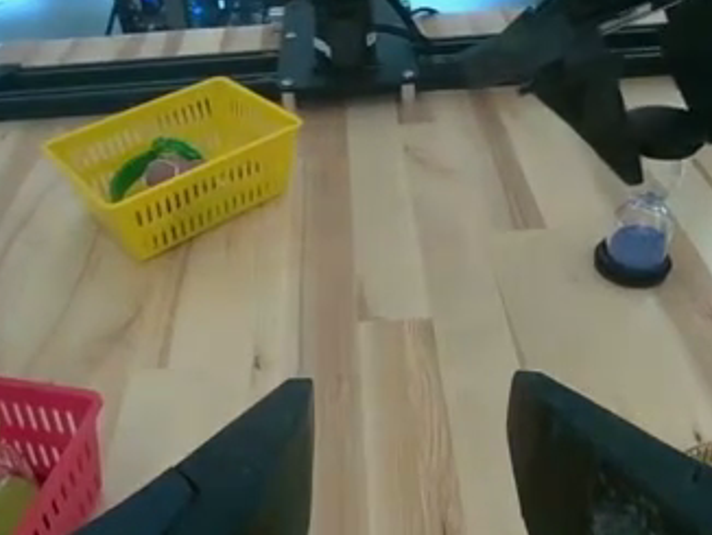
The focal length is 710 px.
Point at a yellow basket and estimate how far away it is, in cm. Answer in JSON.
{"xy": [215, 116], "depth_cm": 56.9}
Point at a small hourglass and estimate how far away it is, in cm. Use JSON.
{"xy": [634, 252], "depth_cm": 43.2}
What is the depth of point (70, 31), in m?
3.06
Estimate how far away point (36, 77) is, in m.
0.69
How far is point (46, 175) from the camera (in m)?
0.57
